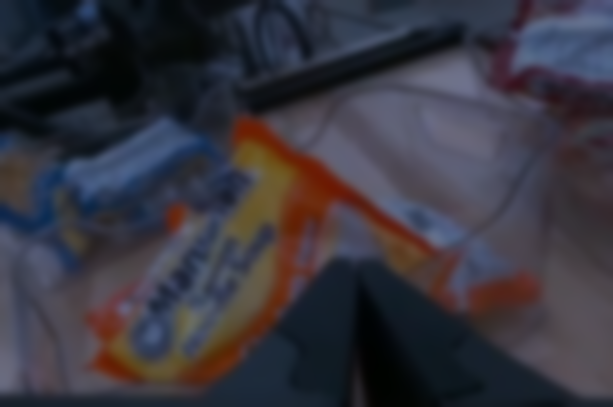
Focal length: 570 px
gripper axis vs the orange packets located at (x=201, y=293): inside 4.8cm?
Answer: no
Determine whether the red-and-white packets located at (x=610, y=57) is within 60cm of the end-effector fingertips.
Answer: yes
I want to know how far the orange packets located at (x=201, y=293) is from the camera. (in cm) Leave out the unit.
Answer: 25.4
